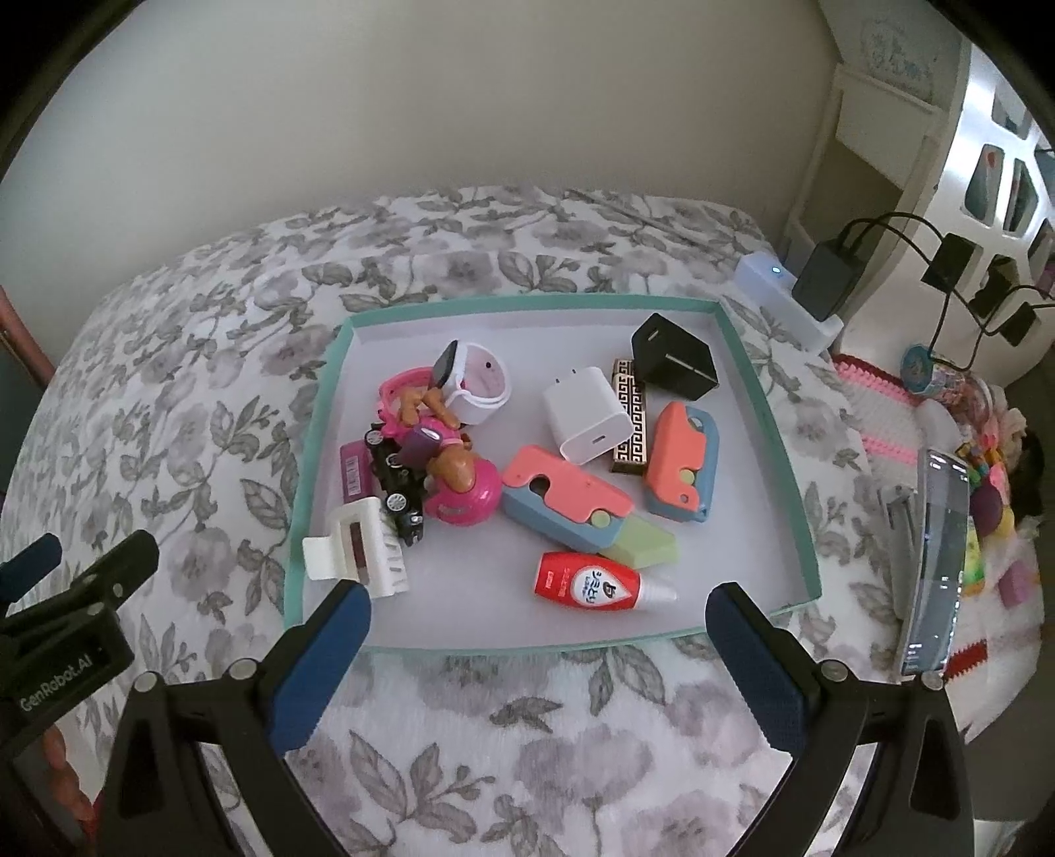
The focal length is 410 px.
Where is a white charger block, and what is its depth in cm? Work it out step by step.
Pixel: (587, 418)
Opposite edges: (561, 378), (605, 452)
Apparent span = √((605 − 561)² + (452 − 378)²) = 86 px
Real span ≈ 5.0 cm
Distance from the camera = focal length × real span ÷ apparent span = 410 × 5.0 ÷ 86 = 23.8 cm
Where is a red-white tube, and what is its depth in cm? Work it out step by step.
Pixel: (587, 581)
Opposite edges: (602, 610), (610, 560)
Apparent span = √((610 − 602)² + (610 − 560)²) = 51 px
Real span ≈ 2.6 cm
Distance from the camera = focal length × real span ÷ apparent span = 410 × 2.6 ÷ 51 = 20.9 cm
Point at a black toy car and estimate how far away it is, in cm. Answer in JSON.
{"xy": [404, 489], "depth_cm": 20.6}
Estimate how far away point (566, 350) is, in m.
0.29
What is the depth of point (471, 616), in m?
0.20
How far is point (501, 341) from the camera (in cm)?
29.2
